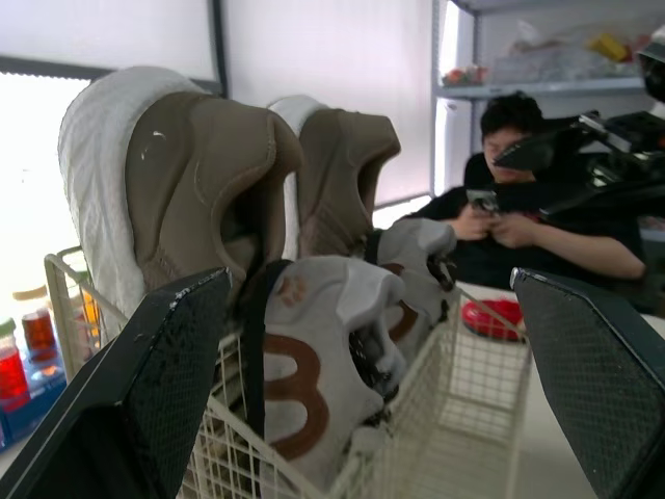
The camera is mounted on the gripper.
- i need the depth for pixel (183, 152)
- 18.3 centimetres
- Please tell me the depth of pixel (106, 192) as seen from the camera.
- 19.4 centimetres
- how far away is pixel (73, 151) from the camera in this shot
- 19.8 centimetres
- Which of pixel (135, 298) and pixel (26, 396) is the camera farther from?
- pixel (26, 396)
